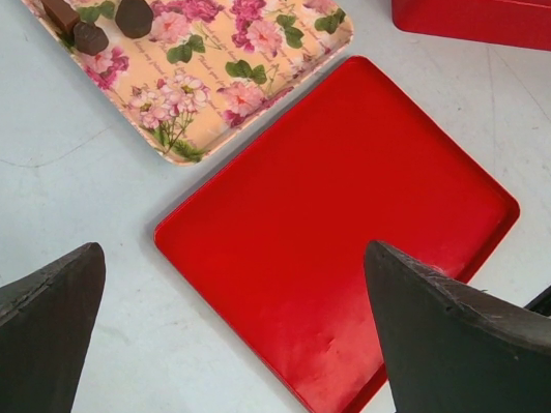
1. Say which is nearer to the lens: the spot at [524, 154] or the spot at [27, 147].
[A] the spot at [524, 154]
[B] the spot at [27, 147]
B
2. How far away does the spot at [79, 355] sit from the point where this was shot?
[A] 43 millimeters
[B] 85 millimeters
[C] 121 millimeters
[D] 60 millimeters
C
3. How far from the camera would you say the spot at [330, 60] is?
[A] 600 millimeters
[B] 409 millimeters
B
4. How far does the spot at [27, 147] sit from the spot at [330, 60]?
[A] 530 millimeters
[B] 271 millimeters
B
